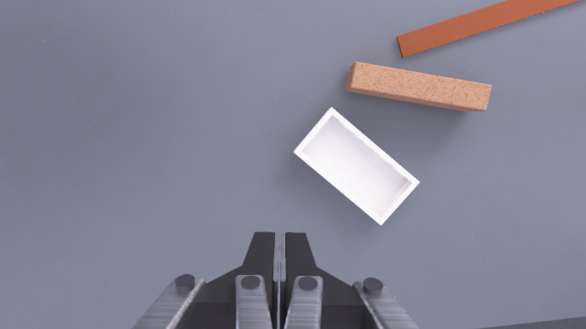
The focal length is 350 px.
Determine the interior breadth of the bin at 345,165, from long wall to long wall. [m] About 0.043 m.
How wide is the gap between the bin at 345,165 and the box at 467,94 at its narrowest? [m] About 0.021 m.
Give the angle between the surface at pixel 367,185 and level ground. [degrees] About 0°.
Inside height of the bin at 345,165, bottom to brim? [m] About 0.013 m.
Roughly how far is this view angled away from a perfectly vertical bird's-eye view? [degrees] About 7°.
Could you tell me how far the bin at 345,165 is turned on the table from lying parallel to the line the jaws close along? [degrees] About 39°.
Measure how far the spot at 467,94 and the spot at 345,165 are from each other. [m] About 0.117 m.
